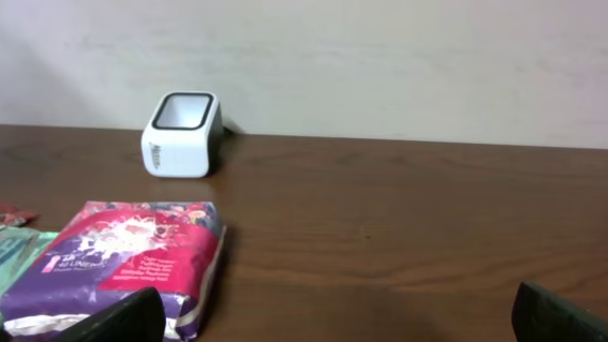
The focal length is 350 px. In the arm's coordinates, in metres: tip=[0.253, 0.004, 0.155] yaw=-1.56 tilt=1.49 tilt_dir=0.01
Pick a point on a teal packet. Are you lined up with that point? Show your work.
Teal packet: at (19, 242)
Spot straight below the gripper: below the image
Gap right in the image ≈ -0.277 m
Gap up in the image ≈ 0.176 m
Image right, in the arm's axes = (cos(yaw), sin(yaw)) = (cos(-1.56), sin(-1.56)) = (0.011, -1.000)
Image up, in the arm's axes = (-sin(yaw), cos(yaw)) = (1.000, 0.011)
Move = gap right × image right + gap up × image up = -0.277 × (0.011, -1.000) + 0.176 × (1.000, 0.011) = (0.173, 0.279) m
Target = tip + move = (0.253, 0.004) + (0.173, 0.279) = (0.426, 0.283) m
Distance to move = √(0.173² + 0.279²) = 0.328 m
Lined up (within 0.02 m)? 0.328 ≥ 0.02, so no
